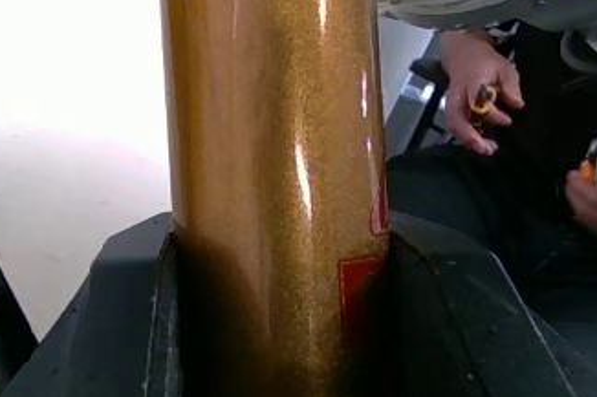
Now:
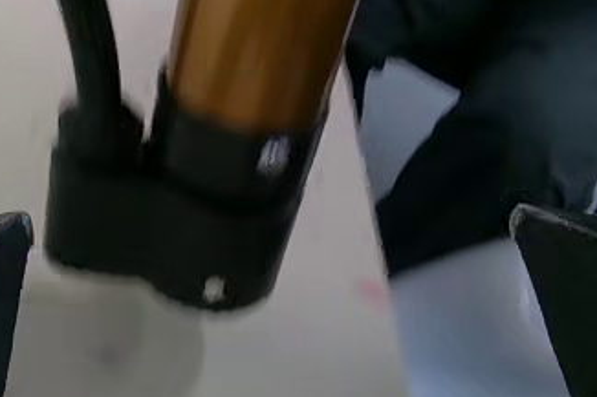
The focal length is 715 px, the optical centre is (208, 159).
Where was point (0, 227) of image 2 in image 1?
on the gripper
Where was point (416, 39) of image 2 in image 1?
hidden
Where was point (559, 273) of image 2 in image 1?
on the gripper
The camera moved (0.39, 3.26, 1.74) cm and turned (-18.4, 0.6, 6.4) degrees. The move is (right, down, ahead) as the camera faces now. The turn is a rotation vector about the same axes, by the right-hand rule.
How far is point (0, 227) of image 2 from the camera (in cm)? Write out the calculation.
Match in image 1: it moves with the camera, so can't triangulate
Depth ≈ 9.0 cm
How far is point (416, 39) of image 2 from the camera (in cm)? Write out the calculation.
Match in image 1: hidden, so can't triangulate
Depth ≈ 84.9 cm
